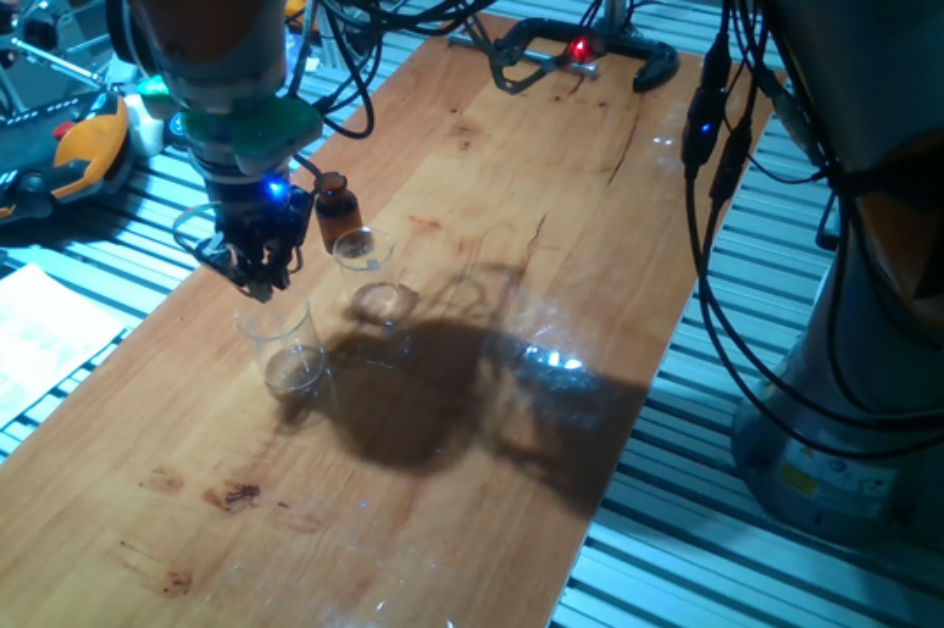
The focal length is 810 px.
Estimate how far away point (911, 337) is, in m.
0.523
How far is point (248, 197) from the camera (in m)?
0.713
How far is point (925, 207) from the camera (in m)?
0.465
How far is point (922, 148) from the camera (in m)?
0.453
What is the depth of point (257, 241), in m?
0.768
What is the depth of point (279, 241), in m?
0.797
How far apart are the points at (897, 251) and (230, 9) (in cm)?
47.1
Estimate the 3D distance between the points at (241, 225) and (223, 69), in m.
0.180
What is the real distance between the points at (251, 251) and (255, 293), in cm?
6.4
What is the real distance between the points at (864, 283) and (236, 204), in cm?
51.5
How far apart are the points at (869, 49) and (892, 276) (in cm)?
14.1
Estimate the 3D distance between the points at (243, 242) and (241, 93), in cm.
17.5
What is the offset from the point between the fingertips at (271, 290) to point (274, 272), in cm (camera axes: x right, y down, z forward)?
0.4, -1.8, -0.2
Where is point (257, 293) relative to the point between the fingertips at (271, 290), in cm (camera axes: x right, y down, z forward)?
-0.7, 0.4, -2.5
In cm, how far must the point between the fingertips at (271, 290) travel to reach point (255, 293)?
2.9
